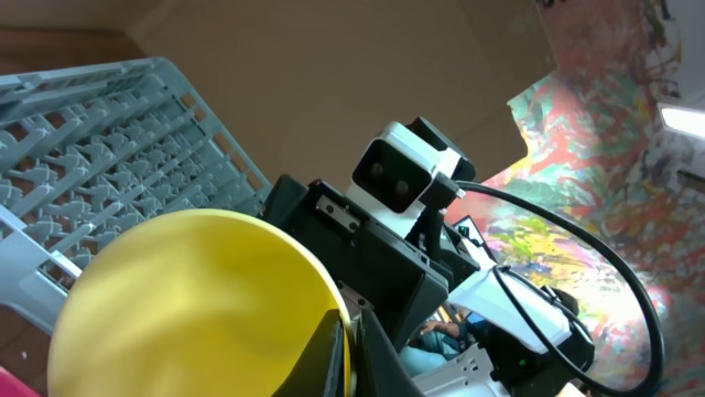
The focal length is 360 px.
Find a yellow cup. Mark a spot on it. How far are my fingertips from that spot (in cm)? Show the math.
Where the fingertips would meet: pixel (349, 326), depth ≈ 9.5 cm
Yellow cup: pixel (204, 296), depth ≈ 11.4 cm
Ahead = object depth − fingertip depth = 11.4 − 9.5 = 1.9 cm
Right of the fingertips ≈ -4.7 cm
Down from the fingertips ≈ -0.3 cm
Straight-line distance = √(ahead² + right² + down²) = √(1.9² + (-4.7)² + (-0.3)²) = 5.1 cm
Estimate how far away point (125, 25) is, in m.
0.787
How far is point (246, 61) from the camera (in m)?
0.842
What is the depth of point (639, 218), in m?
3.162
